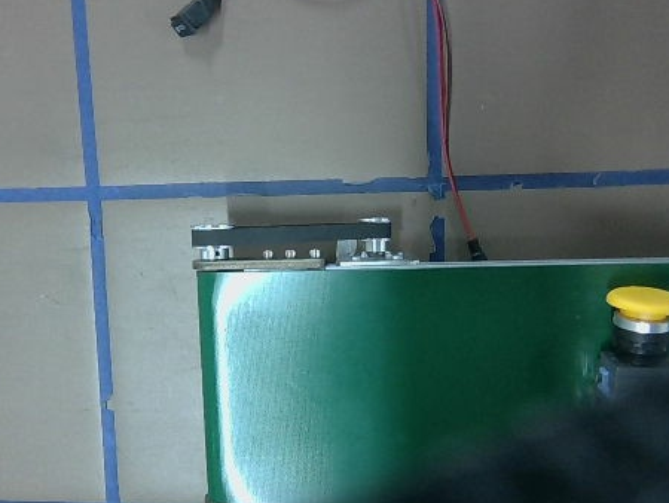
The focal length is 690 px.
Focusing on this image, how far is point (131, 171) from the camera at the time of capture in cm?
48.2

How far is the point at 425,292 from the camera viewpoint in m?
0.411

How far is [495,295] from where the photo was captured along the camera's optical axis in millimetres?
410

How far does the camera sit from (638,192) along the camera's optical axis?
473mm

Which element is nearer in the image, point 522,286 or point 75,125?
point 522,286

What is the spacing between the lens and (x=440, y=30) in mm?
468

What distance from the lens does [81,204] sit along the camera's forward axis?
0.485 metres

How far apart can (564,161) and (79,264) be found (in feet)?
1.126

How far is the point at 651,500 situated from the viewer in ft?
1.045

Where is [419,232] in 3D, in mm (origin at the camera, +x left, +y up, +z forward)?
(-58, 12, 479)

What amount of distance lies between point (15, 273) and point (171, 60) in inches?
7.51

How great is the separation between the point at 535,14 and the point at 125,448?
416 mm

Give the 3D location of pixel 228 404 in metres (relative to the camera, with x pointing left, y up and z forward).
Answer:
(0.066, -0.095, 0.421)

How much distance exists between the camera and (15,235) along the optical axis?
0.489 metres

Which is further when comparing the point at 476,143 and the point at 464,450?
the point at 476,143

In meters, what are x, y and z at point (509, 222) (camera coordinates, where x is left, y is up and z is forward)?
(-0.118, 0.019, 0.477)

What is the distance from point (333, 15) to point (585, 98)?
0.570 feet

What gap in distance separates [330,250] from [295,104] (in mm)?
111

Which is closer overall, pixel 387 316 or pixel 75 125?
pixel 387 316

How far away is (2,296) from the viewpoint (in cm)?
49.3

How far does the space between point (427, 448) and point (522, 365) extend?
7.6 centimetres
